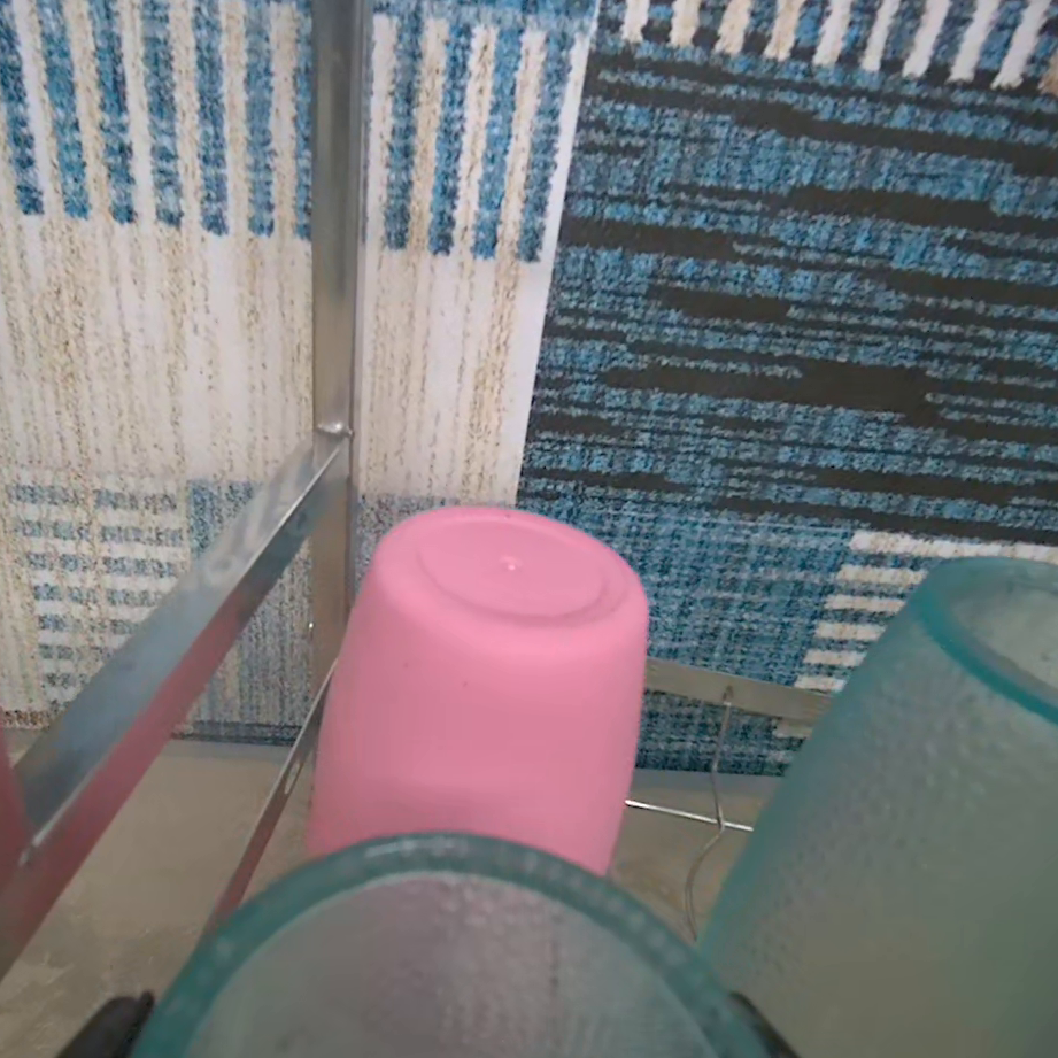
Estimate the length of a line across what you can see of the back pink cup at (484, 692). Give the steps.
Actual size ≈ 6.3 cm
Edges: (335, 671), (641, 714)
Size in pixels = √((641 − 335)² + (714 − 671)²) = 309 px
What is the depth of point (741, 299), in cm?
27.1
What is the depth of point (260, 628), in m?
0.334
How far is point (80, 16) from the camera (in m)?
0.226
